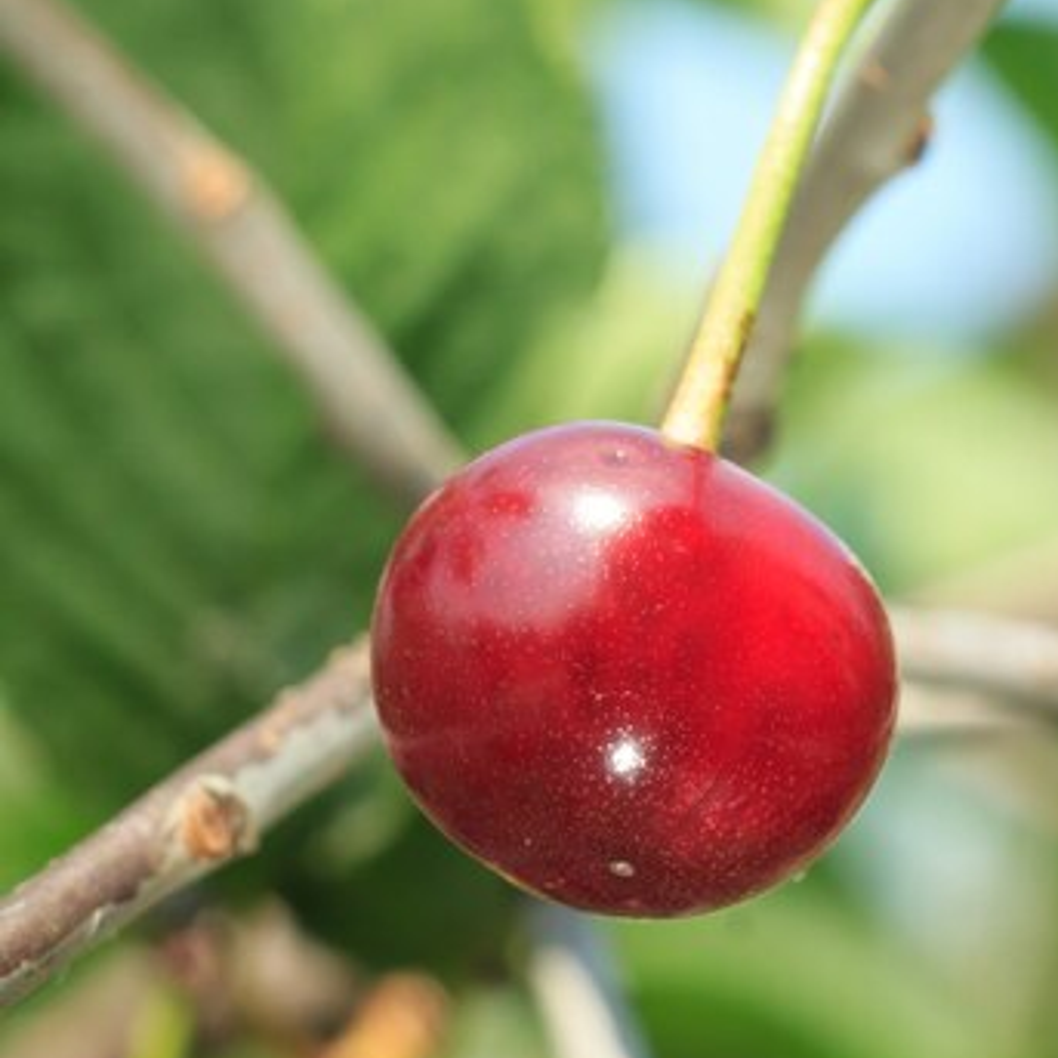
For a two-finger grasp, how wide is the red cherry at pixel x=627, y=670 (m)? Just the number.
0.021

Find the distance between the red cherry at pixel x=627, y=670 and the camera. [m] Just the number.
0.176

